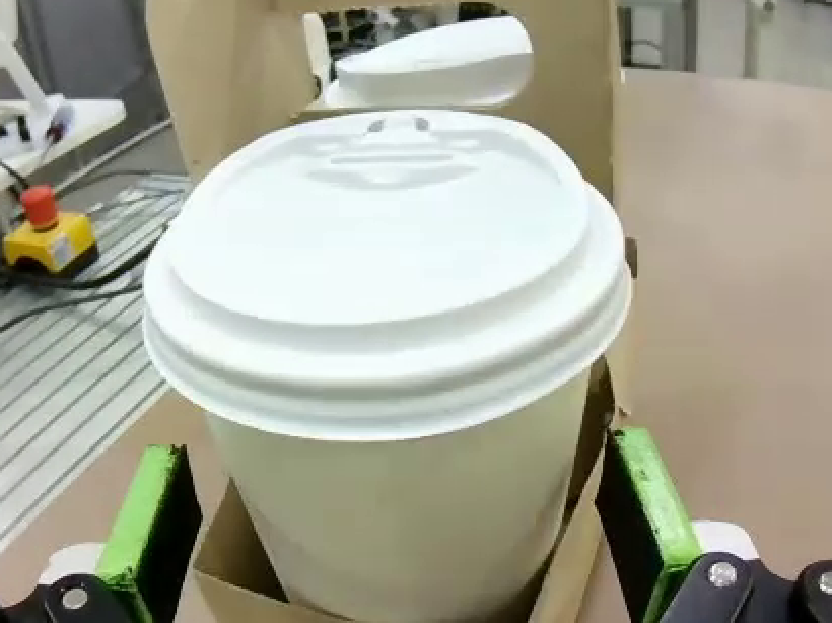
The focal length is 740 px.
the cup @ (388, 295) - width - 7.9 cm
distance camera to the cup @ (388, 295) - 10.2 cm
